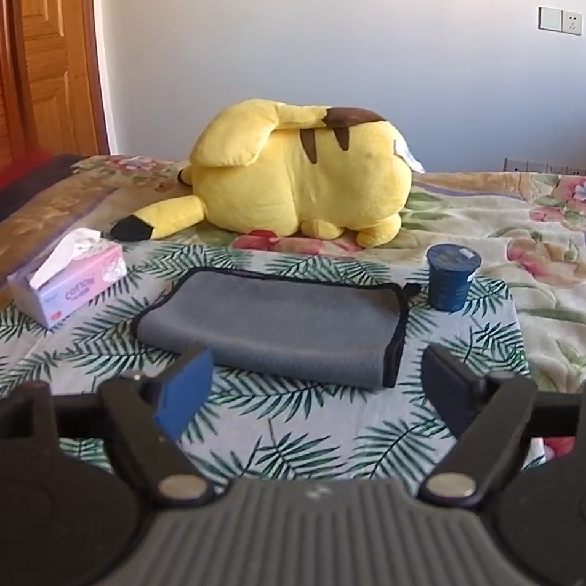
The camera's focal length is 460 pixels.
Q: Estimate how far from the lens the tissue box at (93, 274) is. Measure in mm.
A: 565 mm.
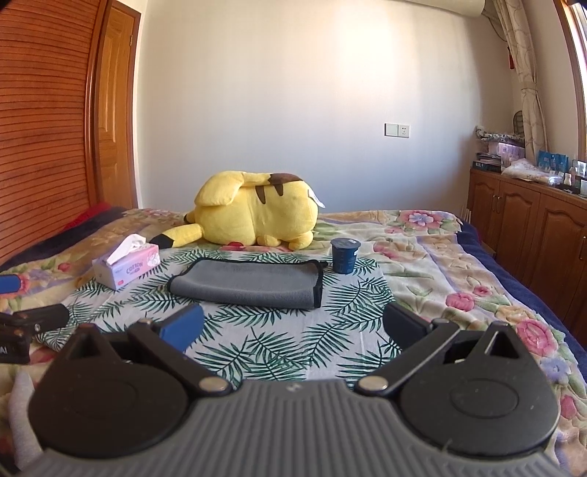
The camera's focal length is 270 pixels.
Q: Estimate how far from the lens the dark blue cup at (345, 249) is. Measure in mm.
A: 584 mm.
